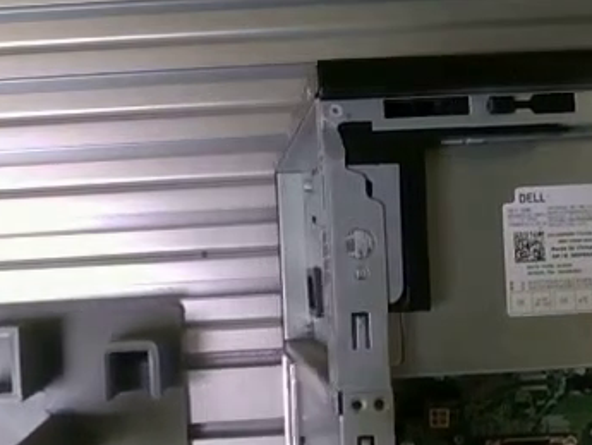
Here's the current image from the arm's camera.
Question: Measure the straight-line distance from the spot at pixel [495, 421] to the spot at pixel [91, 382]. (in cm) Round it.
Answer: Somewhere around 22 cm.

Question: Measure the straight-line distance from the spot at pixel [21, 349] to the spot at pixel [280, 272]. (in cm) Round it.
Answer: Somewhere around 14 cm.

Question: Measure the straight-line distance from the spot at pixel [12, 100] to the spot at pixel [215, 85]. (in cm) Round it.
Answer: Somewhere around 11 cm.

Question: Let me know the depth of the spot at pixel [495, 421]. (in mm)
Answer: Roughly 373 mm from the viewpoint.

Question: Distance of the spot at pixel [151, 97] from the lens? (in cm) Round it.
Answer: Its depth is about 38 cm.

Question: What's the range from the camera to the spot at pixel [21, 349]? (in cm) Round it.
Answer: The camera is 32 cm from the spot at pixel [21, 349].

